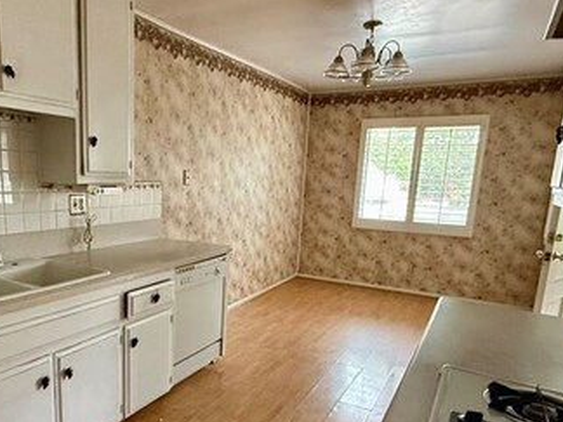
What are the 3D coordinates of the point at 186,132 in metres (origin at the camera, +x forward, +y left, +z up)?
(3.61, 0.77, 0.60)

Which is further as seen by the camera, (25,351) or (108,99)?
(108,99)

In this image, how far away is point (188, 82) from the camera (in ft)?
11.8

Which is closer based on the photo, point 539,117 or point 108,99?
point 108,99

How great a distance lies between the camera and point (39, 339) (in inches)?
64.7

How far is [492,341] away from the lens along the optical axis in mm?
1673

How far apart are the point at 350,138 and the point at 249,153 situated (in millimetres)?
1637

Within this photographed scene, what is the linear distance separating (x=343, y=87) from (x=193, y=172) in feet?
8.32

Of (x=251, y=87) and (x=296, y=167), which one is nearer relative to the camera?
(x=251, y=87)

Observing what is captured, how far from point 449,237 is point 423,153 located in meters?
0.96

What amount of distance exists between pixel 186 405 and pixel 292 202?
3510 millimetres

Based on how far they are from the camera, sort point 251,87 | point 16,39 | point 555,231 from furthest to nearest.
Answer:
1. point 251,87
2. point 555,231
3. point 16,39

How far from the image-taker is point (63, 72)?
6.62 feet

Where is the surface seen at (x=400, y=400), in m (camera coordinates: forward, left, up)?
(1.15, -0.28, -0.47)

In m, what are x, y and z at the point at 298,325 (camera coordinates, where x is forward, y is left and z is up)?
(4.17, -0.12, -1.06)

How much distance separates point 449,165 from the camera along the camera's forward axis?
5415 millimetres

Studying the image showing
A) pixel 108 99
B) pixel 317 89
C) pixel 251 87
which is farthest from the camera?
pixel 317 89

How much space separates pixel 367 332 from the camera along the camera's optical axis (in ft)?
13.6

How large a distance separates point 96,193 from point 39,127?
0.54 metres

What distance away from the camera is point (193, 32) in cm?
347

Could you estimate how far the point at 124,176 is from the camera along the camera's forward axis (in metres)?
2.42

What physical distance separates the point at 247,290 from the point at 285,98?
7.11ft

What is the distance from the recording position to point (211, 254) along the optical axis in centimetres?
283
